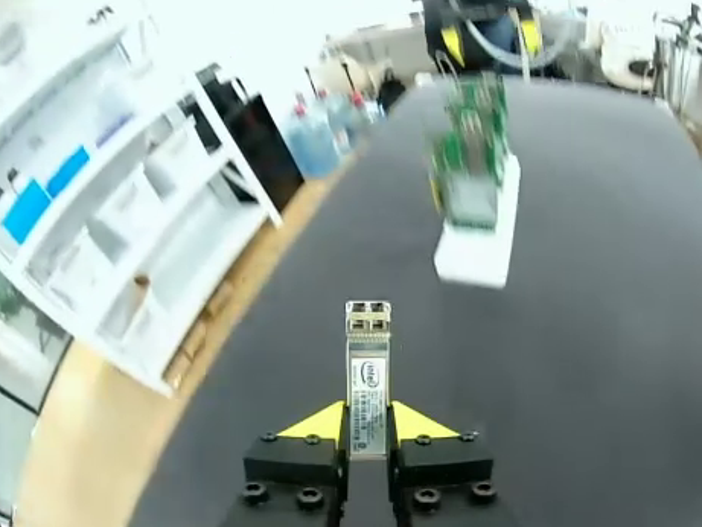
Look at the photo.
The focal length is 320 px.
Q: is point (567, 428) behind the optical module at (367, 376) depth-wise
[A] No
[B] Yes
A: B
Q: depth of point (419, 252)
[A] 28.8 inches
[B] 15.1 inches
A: B
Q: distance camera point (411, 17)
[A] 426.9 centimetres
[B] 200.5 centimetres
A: B
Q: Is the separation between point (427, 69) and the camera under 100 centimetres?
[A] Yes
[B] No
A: B
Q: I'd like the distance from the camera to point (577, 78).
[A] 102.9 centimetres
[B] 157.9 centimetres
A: B
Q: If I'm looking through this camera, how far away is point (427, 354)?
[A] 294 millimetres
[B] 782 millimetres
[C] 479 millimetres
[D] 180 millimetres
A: A
